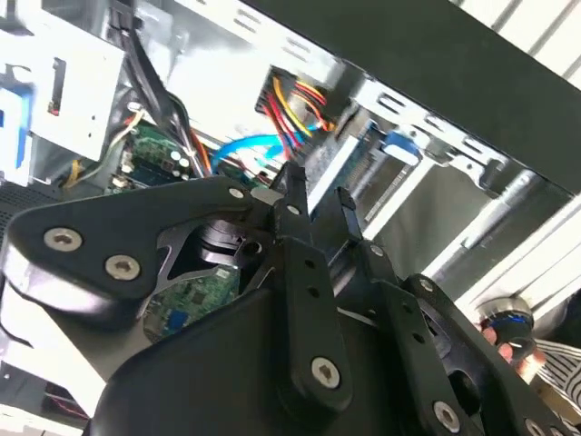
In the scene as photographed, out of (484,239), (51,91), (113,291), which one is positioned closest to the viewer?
(113,291)

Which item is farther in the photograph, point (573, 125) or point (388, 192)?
point (388, 192)

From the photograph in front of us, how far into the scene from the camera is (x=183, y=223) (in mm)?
89

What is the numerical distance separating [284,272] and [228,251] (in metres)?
0.032

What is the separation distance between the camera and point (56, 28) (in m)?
0.153

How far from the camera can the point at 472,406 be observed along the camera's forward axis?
0.090 m

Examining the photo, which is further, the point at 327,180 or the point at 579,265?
the point at 579,265

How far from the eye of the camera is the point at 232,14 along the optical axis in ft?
0.461

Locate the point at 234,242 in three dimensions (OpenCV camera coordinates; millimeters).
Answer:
(-16, 8, 109)

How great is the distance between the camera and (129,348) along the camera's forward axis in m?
0.066

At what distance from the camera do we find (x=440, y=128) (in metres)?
0.163

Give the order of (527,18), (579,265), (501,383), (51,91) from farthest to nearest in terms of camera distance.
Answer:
(579,265) → (527,18) → (51,91) → (501,383)

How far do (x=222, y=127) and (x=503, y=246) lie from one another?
0.255 metres

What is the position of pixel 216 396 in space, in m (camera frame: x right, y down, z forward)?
(-0.012, 0.029, 0.059)

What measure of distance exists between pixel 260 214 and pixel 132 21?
0.432ft

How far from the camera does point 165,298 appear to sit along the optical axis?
452 millimetres

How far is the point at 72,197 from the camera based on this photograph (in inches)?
13.85

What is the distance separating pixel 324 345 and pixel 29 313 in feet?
0.179

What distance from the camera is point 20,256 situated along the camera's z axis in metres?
0.062

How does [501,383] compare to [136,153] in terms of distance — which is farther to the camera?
[136,153]

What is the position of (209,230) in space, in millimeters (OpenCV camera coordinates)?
(-23, 4, 103)

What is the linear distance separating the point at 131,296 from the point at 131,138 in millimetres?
304
